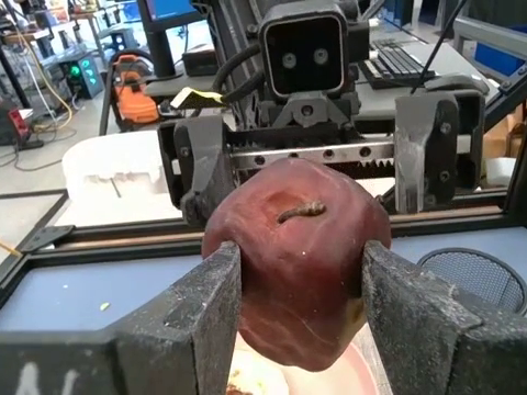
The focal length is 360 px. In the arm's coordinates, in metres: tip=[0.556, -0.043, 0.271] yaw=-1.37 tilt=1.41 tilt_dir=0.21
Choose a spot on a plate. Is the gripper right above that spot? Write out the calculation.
Plate: at (347, 377)
Going straight down, the gripper lands at: (305, 262)
Gap right in the image: about 0.031 m
Gap up in the image: about 0.124 m (as if seen from straight overhead; perspective puts the point's pixel below the landing spot)
Image right, in the arm's axes = (cos(yaw), sin(yaw)) = (cos(-1.37), sin(-1.37)) = (0.199, -0.980)
Image up, in the arm's axes = (-sin(yaw), cos(yaw)) = (0.980, 0.199)
Move = gap right * image right + gap up * image up = 0.031 * (0.199, -0.980) + 0.124 * (0.980, 0.199) = (0.128, -0.006) m
Target = tip + move = (0.556, -0.043) + (0.128, -0.006) = (0.684, -0.049) m
Distance to move = sqrt(0.128^2 + (-0.006)^2) = 0.128 m
Lined up (within 0.02 m)? 0.128 >= 0.02, so no
